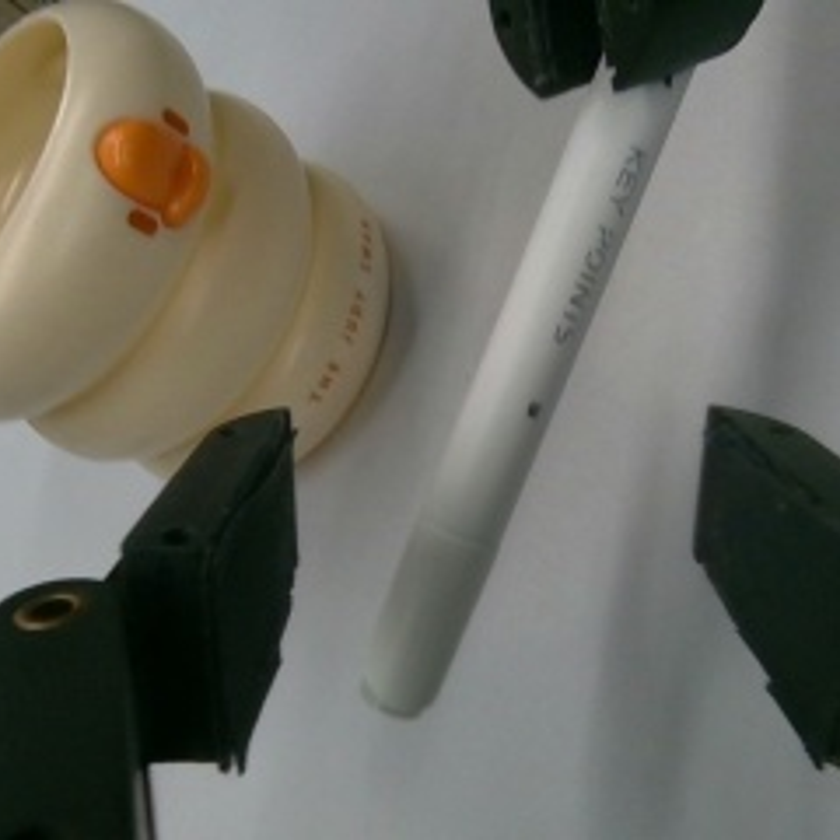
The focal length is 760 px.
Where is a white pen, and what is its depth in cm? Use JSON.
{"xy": [624, 124], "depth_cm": 10.7}
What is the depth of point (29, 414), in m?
0.164
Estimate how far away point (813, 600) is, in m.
0.074
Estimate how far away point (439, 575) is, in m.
0.107
